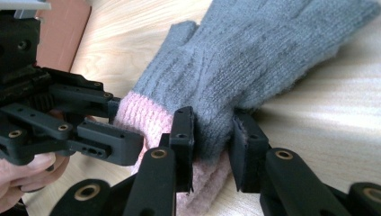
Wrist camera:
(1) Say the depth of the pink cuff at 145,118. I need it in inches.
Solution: 5.0 inches
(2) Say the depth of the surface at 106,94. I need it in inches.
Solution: 6.5 inches
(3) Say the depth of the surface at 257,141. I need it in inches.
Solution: 2.8 inches
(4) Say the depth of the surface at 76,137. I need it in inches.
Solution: 5.0 inches
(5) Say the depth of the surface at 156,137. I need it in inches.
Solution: 4.9 inches
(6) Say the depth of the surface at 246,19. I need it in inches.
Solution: 4.6 inches
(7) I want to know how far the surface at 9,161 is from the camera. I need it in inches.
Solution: 4.8 inches
